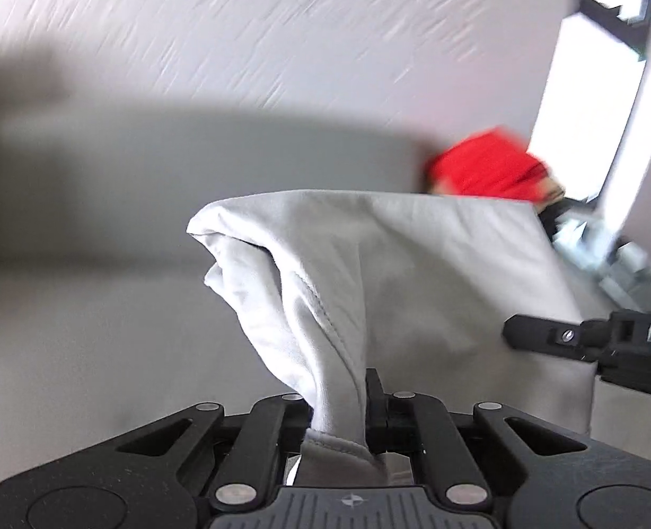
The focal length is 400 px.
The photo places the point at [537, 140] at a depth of 965mm.
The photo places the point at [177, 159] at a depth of 590mm.
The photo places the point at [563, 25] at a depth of 683mm.
